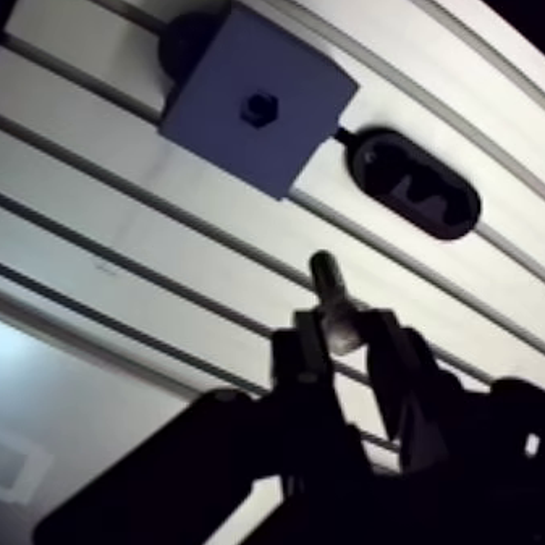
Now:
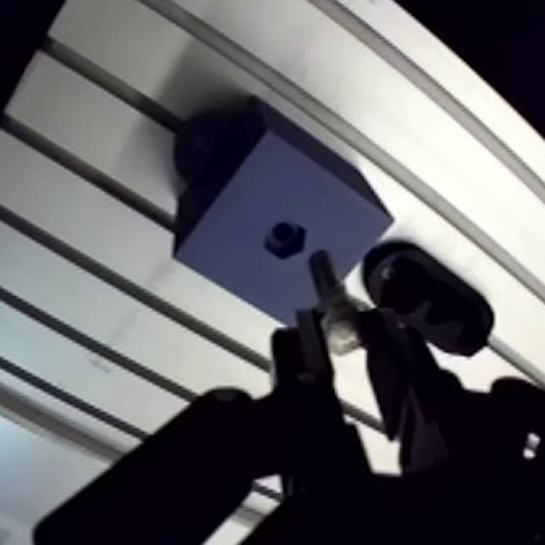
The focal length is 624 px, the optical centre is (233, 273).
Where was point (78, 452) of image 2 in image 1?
[90, 361]
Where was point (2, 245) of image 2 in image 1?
[7, 156]
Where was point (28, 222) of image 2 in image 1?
[31, 133]
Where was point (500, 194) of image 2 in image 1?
[474, 80]
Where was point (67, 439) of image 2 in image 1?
[77, 348]
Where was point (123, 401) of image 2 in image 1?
[130, 305]
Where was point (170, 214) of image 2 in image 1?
[158, 110]
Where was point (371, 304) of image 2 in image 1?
[356, 191]
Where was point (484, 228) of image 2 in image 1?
[462, 113]
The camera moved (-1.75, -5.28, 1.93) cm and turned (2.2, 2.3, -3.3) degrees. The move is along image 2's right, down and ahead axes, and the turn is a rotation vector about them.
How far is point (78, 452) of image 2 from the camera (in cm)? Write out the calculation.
In image 1: (90, 361)
Lens distortion: too large to triangulate
Depth by eye ≈ 42.3 cm
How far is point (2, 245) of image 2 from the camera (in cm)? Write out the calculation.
In image 1: (7, 156)
Lens distortion: too large to triangulate
Depth by eye ≈ 35.6 cm
